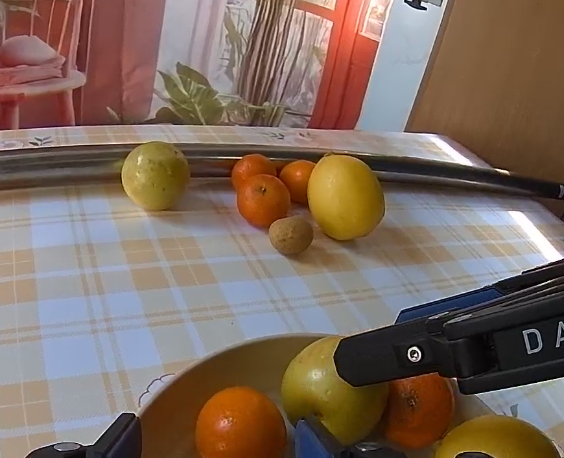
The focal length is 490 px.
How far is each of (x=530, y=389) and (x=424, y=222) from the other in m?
0.189

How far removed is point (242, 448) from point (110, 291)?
138mm

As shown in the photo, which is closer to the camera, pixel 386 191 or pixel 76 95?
pixel 386 191

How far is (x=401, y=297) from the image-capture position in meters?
0.322

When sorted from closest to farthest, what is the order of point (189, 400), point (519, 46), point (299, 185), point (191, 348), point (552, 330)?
point (552, 330), point (189, 400), point (191, 348), point (299, 185), point (519, 46)

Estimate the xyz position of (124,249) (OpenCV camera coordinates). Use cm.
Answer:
(-9.7, 1.1, 29.0)

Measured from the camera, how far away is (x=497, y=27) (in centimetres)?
65.5

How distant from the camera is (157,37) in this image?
2.317 ft

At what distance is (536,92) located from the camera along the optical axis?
669 mm

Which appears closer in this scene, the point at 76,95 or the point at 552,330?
the point at 552,330

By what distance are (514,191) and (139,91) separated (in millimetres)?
578

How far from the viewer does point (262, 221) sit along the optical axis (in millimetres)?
340

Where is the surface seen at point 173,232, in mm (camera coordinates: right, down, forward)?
(-72, 2, 318)

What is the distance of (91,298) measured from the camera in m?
0.246

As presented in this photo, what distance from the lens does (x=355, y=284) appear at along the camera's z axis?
0.320 meters

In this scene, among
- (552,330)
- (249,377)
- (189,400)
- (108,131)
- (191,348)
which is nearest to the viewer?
(552,330)

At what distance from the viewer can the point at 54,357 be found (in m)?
0.206

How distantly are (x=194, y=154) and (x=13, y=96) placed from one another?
0.467 m

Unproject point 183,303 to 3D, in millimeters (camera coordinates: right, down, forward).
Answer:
(-55, 41, 262)

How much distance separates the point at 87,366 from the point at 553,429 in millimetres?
276

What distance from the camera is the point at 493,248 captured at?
16.91 inches

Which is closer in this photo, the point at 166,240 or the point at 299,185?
the point at 166,240

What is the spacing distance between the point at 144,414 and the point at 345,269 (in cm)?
19.8
